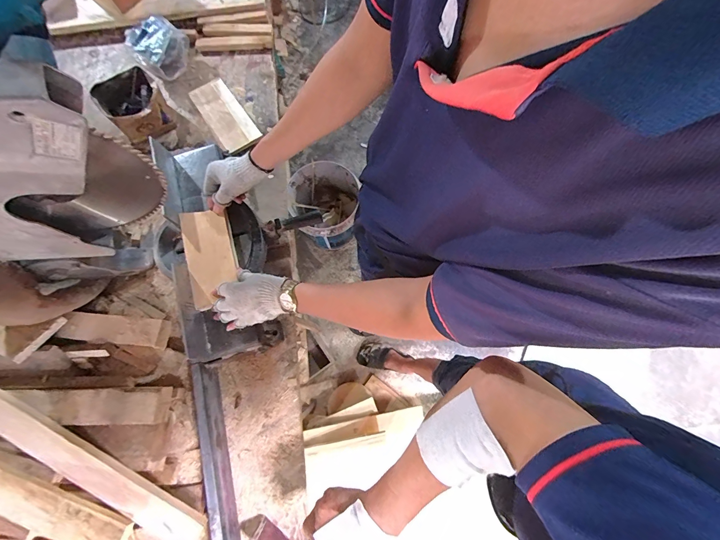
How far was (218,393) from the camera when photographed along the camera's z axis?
0.609 meters

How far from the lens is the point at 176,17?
29.59 inches

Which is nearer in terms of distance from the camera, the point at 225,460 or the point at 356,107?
the point at 356,107

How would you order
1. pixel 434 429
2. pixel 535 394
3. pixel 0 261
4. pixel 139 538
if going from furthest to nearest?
pixel 139 538 > pixel 0 261 > pixel 434 429 > pixel 535 394

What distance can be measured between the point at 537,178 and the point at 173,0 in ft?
3.343

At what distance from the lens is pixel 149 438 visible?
514 mm

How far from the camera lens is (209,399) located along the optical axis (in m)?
0.582

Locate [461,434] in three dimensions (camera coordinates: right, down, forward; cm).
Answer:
(10.0, 16.2, 30.3)

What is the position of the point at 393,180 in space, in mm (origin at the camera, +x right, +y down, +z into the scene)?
(40, -108, 373)

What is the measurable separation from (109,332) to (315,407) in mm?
886

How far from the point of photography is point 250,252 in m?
0.626

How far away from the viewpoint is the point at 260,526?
0.541 meters

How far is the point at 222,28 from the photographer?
2.546 feet

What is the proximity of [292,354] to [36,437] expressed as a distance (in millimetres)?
411

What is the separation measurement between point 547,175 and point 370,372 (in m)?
1.267

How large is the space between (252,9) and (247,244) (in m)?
0.620

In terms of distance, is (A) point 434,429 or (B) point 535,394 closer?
(B) point 535,394

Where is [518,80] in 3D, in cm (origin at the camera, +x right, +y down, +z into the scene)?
(7.6, -9.0, 14.7)

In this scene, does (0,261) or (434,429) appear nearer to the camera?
(434,429)

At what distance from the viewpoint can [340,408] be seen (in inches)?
50.28

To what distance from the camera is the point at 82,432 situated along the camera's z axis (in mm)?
517

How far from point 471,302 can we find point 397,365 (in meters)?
1.035

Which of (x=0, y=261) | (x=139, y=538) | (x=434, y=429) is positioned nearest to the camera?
(x=434, y=429)
